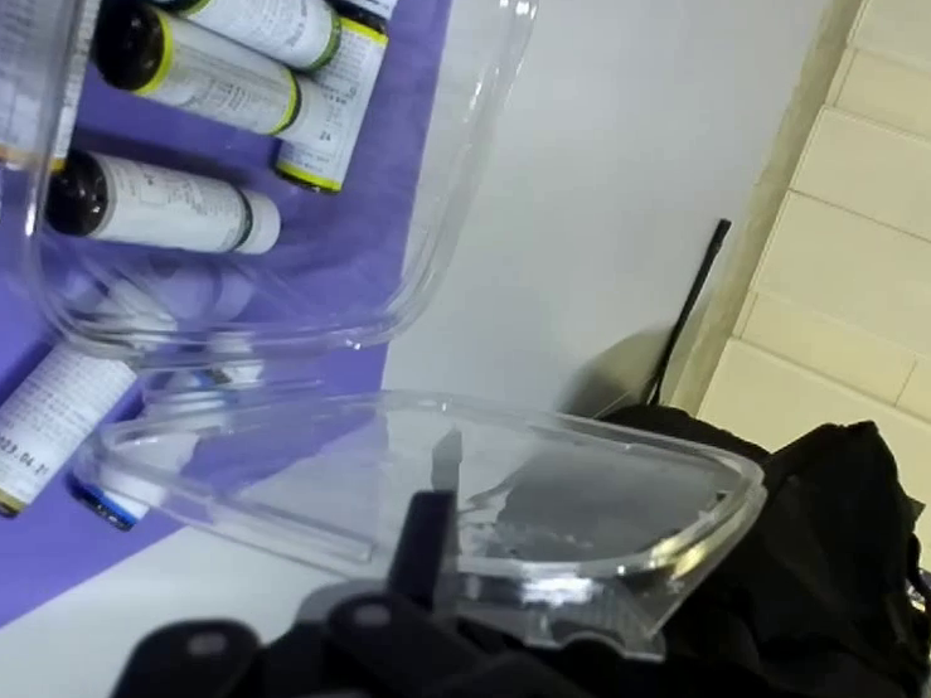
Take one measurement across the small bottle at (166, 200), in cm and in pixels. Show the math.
Real size ≈ 2.3 cm
Edges: (157, 247), (172, 169)
Size in pixels = √((172 − 157)² + (247 − 169)²) = 79 px
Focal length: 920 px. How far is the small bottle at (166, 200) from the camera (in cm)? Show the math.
Distance from the camera = focal length × real size ÷ size in pixels = 920 × 2.3 ÷ 79 = 26.8 cm
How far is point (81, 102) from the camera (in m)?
0.25
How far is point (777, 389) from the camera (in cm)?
468.9
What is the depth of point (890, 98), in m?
3.95
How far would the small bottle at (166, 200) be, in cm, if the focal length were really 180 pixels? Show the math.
Distance from the camera = focal length × real size ÷ size in pixels = 180 × 2.3 ÷ 79 = 5.2 cm
